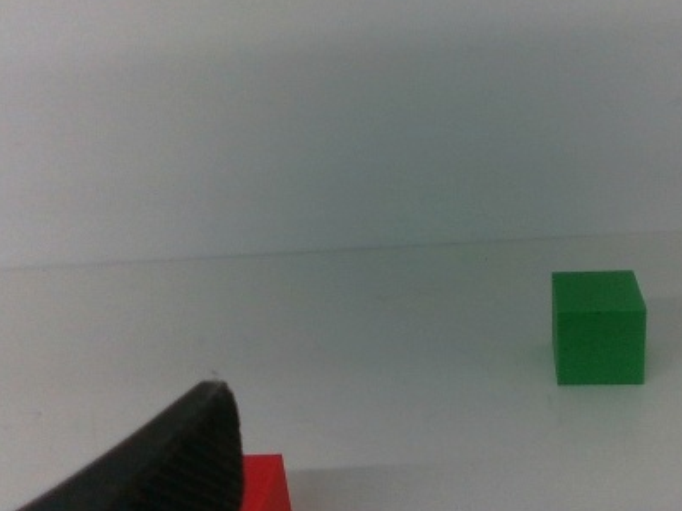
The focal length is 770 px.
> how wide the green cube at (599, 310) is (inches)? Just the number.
2.0
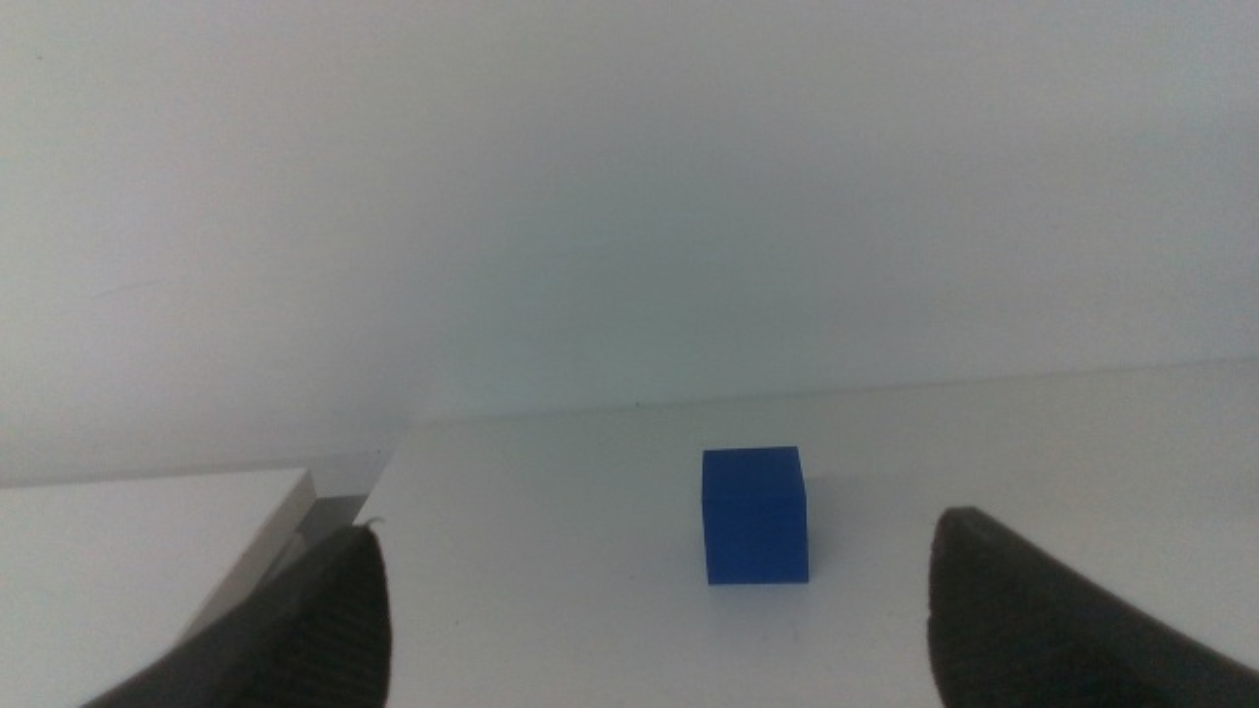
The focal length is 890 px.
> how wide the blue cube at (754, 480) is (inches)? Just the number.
1.9
